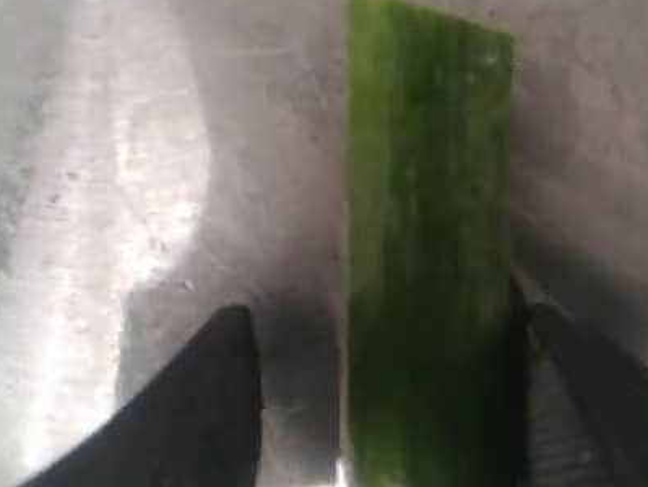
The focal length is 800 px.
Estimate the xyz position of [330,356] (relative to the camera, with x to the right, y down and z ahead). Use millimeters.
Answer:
(1, 17, 123)

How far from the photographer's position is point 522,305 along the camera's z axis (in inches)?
4.52

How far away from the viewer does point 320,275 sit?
0.400 ft

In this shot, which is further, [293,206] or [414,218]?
[293,206]

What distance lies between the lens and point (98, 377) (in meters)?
0.129

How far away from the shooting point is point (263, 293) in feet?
0.405

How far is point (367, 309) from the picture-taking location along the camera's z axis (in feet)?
0.327

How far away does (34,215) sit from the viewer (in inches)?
5.05

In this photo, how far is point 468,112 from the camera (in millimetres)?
97

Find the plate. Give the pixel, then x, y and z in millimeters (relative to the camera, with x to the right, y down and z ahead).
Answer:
[41,125], at (-44, -18, 127)

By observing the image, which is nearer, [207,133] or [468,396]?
[468,396]

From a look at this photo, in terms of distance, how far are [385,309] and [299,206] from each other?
1.14 inches

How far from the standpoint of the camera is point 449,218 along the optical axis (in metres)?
0.097

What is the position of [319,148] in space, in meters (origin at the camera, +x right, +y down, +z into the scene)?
(-0.001, -0.014, 0.120)

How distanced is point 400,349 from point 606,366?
0.083 feet

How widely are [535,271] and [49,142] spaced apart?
3.04 inches
